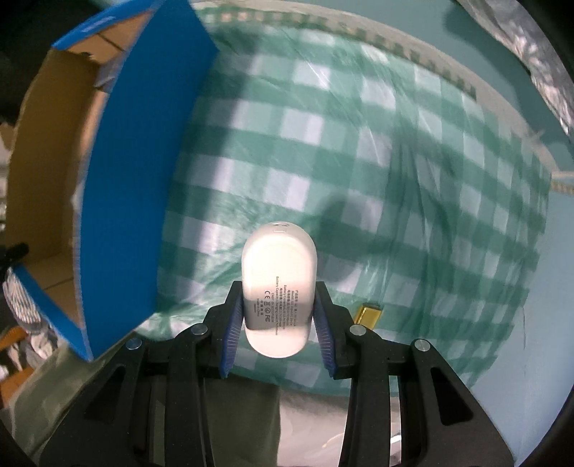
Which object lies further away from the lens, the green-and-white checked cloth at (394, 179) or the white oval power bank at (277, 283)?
The green-and-white checked cloth, I'd say.
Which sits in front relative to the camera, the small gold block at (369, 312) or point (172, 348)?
The closer one is point (172, 348).
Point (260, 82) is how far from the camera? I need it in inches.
Point (260, 82) sits about 6.1in away.
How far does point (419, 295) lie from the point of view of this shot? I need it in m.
Around 0.165m.
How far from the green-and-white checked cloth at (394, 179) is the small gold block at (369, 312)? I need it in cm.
roughly 11.2cm
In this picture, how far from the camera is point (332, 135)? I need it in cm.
It's 15.7cm away.
